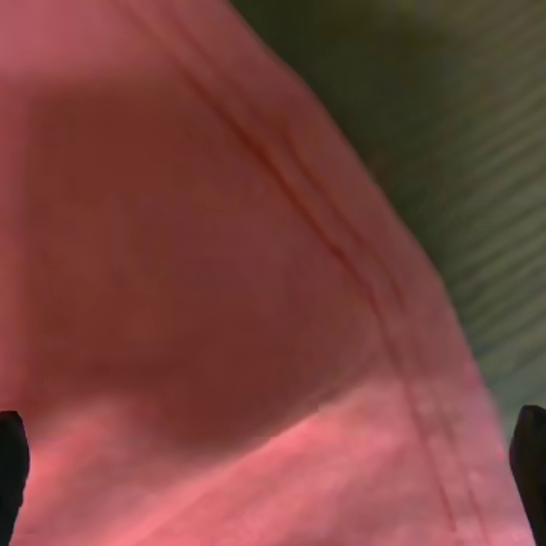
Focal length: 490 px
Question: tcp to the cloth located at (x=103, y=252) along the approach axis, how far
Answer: 3.9 centimetres

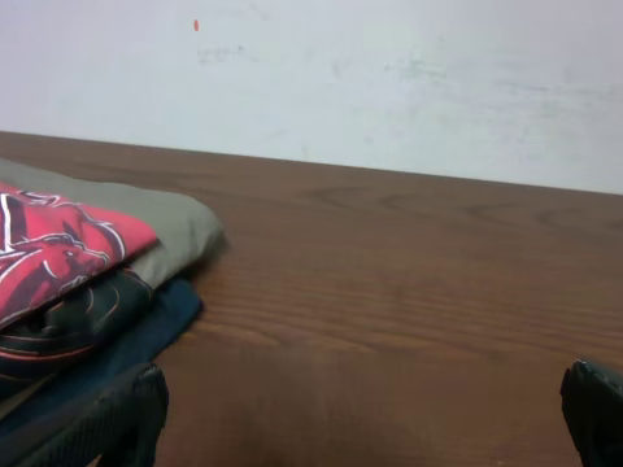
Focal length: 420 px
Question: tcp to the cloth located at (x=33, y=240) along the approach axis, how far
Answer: 12.6 centimetres

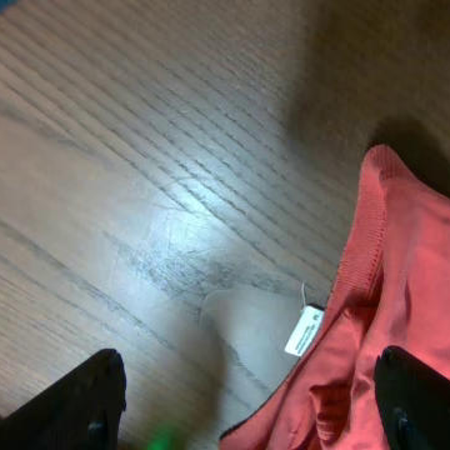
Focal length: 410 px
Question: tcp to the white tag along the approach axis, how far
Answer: 9.9 centimetres

